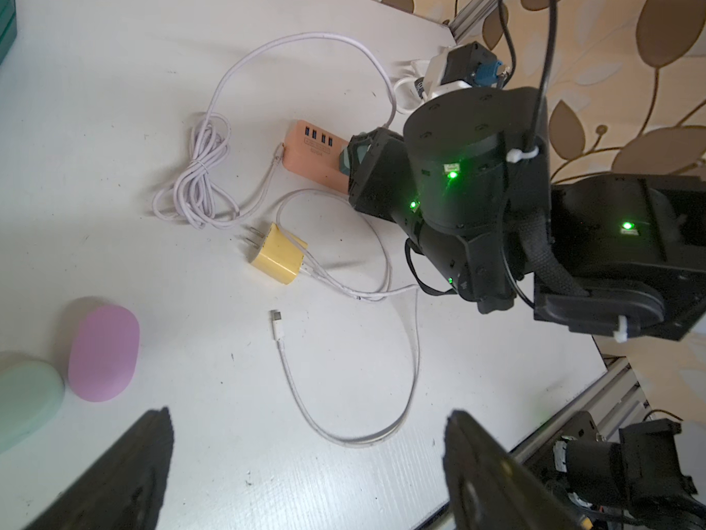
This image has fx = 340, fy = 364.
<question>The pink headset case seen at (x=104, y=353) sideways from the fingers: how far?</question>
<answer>Left: 5.5 inches.</answer>
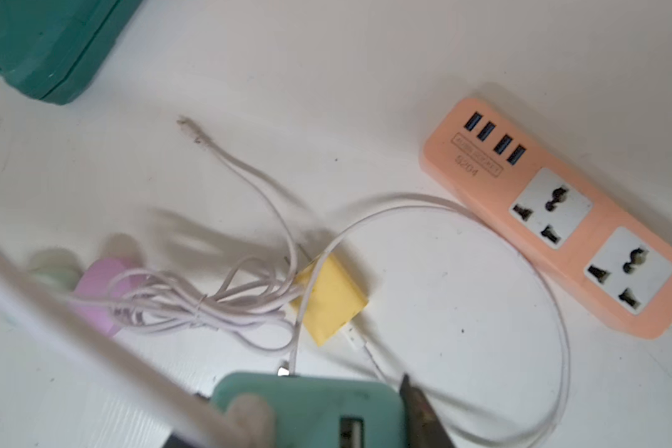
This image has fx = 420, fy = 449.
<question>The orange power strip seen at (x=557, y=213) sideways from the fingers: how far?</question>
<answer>Right: 5.9 inches.</answer>
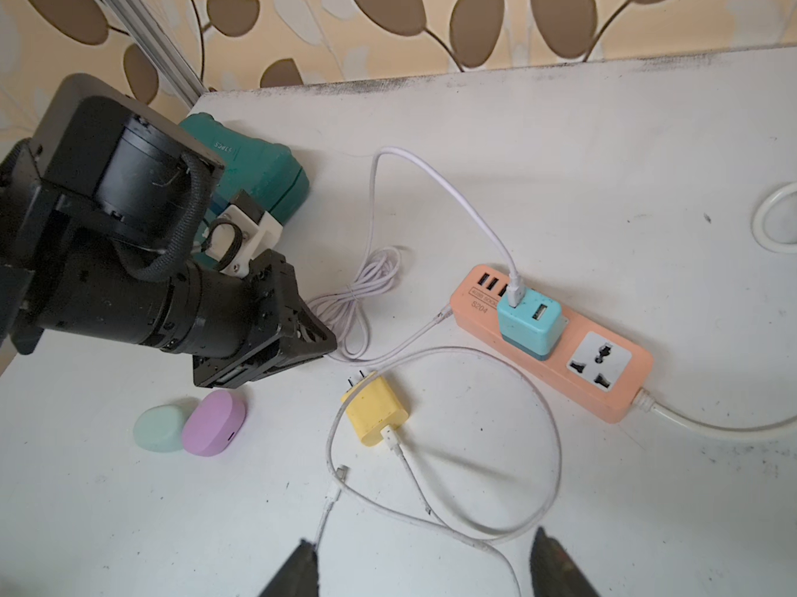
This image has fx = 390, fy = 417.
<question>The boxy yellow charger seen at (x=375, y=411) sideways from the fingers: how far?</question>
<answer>Left: 1.5 inches.</answer>
